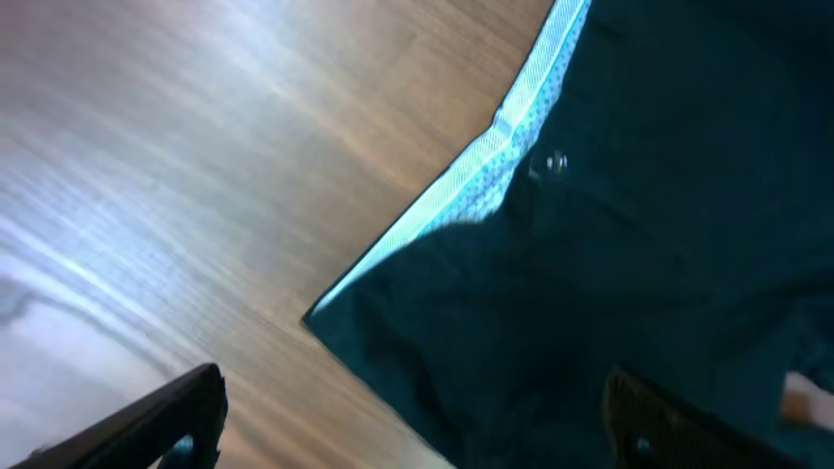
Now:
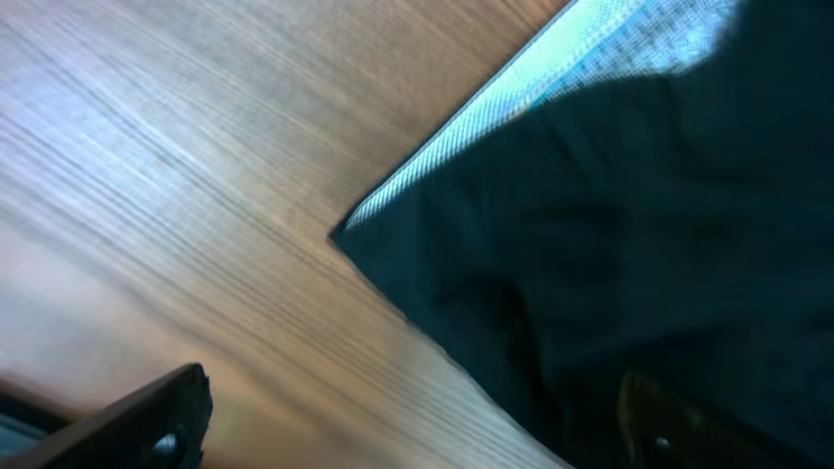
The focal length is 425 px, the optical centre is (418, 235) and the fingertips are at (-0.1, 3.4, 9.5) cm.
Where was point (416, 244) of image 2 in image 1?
[356, 322]
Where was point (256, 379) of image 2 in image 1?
[246, 436]
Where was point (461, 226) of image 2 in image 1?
[384, 309]
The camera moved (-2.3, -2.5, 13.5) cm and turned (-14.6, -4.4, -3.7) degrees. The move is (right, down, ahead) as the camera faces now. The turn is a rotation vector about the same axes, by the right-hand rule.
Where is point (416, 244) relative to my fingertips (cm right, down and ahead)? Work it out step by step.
Same point in image 1: (356, 322)
Lens distortion: small
With the camera's turn undone = (356, 322) rotated by (14.6, 4.4, 3.7) degrees = (388, 209)
Parallax in y = 209 - 244 = -35 px
Pixels from centre = 209 - 235 = -26 px
Depth = (focal length · move down - pixels from centre · move ahead) / parallax = (425 · (-2.5) - (-26) · 13.5) / (-35) = (-1062.5 - (-351)) / (-35) = -711.5 / (-35) = 20.3 cm
Right of the camera = (x - centre x) · depth / focal length = (416 - 418) · 20.3 / 425 = -0.1 cm
Down from the camera = (y - centre y) · depth / focal length = (244 - 235) · 20.3 / 425 = 0.4 cm
Offset = (right, down, depth) - fingertips = (-0.1, 0.4, 20.3) - (-0.1, 3.4, 9.5) = (0.0, -3.0, 10.8) cm
Between the fingers? no
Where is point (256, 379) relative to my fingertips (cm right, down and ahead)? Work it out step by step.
Same point in image 1: (246, 436)
Lens distortion: small
With the camera's turn undone = (246, 436) rotated by (14.6, 4.4, 3.7) degrees = (286, 303)
Parallax in y = 303 - 379 = -76 px
Pixels from centre = 303 - 235 = 68 px
Depth = (focal length · move down - pixels from centre · move ahead) / parallax = (425 · (-2.5) - 68 · 13.5) / (-76) = (-1062.5 - 918) / (-76) = -1980.5 / (-76) = 26.1 cm
Right of the camera = (x - centre x) · depth / focal length = (256 - 418) · 26.1 / 425 = -9.9 cm
Down from the camera = (y - centre y) · depth / focal length = (379 - 235) · 26.1 / 425 = 8.8 cm
Offset = (right, down, depth) - fingertips = (-9.9, 8.8, 26.1) - (-0.1, 3.4, 9.5) = (-9.8, 5.4, 16.6) cm
Between the fingers? no
